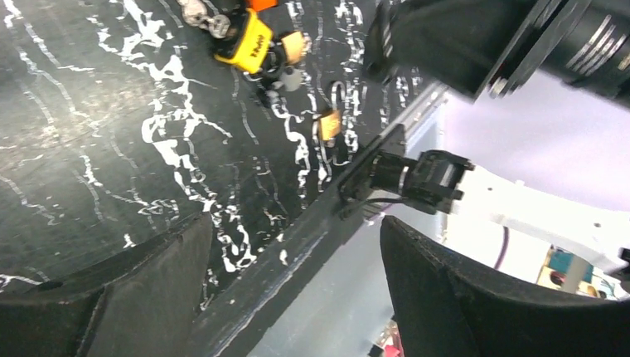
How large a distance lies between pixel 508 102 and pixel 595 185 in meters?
0.223

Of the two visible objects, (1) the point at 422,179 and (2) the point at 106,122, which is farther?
(1) the point at 422,179

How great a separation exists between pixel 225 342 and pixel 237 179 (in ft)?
0.675

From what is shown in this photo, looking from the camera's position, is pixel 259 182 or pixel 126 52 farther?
pixel 259 182

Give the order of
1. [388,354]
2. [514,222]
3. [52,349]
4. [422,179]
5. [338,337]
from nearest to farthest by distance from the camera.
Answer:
[52,349], [514,222], [422,179], [338,337], [388,354]

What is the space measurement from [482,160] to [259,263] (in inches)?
23.40

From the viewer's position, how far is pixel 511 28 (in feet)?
0.684

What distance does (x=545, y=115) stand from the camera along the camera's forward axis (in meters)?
0.677

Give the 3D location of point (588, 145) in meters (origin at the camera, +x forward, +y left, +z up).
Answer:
(0.661, -0.494, 0.059)

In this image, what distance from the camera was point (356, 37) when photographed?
0.479m

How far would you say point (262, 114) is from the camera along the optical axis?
38.3 cm

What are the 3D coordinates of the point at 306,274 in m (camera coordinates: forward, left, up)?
(0.533, 0.013, -0.142)

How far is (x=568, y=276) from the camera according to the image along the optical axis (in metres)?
0.807

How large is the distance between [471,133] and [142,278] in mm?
817

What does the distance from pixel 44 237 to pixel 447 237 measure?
1.041m

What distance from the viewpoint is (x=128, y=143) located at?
0.913ft

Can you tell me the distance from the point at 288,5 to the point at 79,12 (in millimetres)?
204

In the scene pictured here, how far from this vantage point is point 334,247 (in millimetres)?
580

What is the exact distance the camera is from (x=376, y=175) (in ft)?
1.903

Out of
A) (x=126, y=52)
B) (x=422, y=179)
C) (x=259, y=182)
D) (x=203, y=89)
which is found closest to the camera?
(x=126, y=52)

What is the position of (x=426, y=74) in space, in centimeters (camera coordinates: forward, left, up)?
(23.9, -7.3, 6.9)

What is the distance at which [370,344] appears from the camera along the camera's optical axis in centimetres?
83.2
